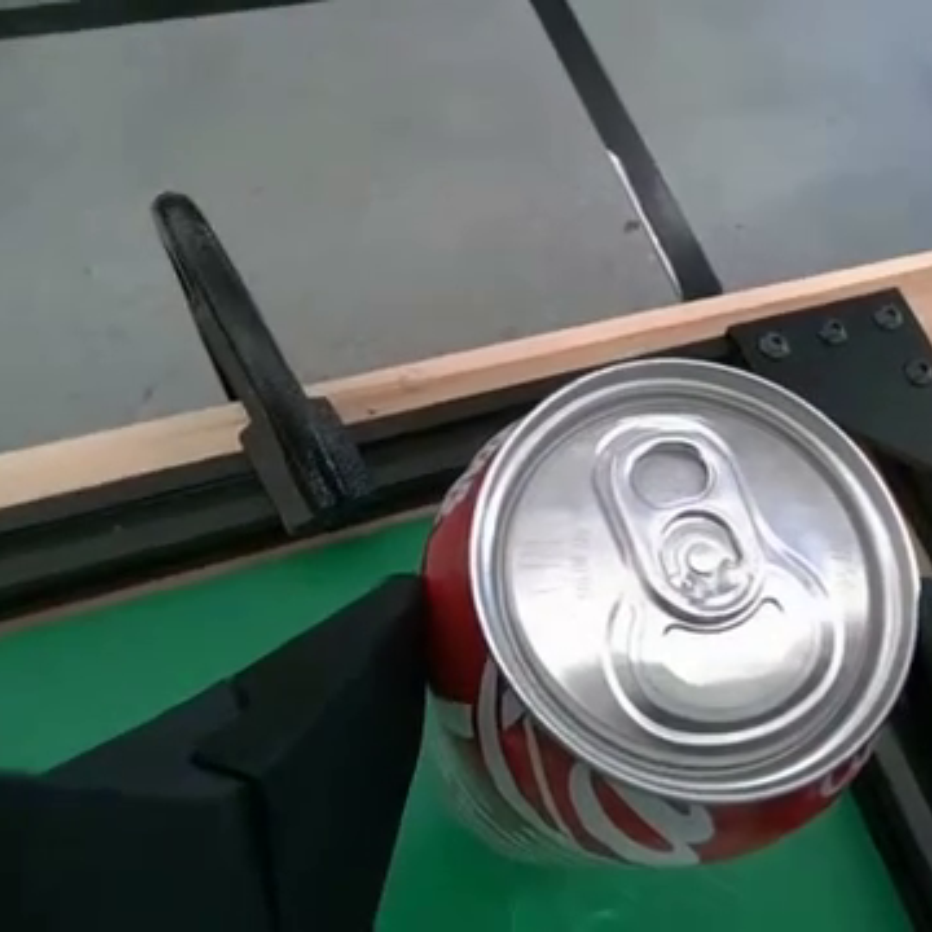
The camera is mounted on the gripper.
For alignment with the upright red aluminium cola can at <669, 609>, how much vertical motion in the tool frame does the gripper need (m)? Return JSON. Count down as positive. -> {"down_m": -0.008}
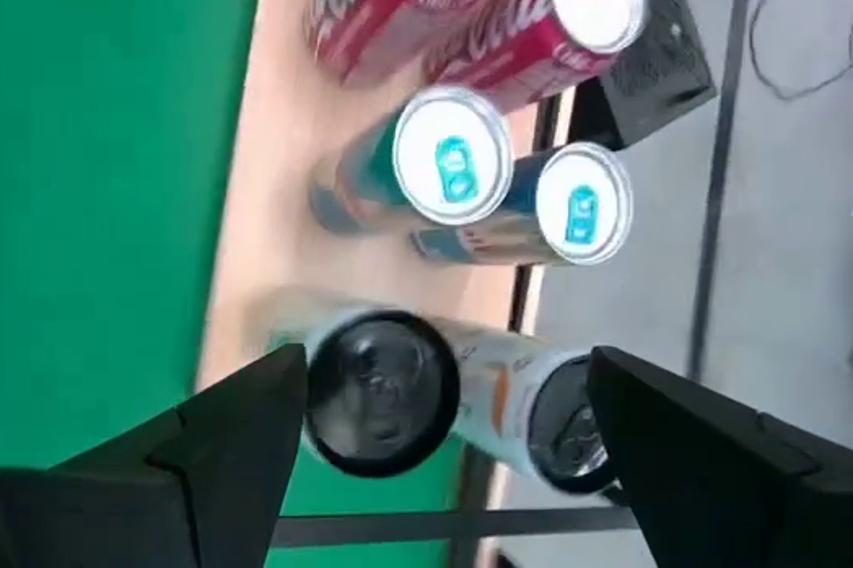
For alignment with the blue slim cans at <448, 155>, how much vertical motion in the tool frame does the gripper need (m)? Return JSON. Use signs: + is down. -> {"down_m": -0.028}
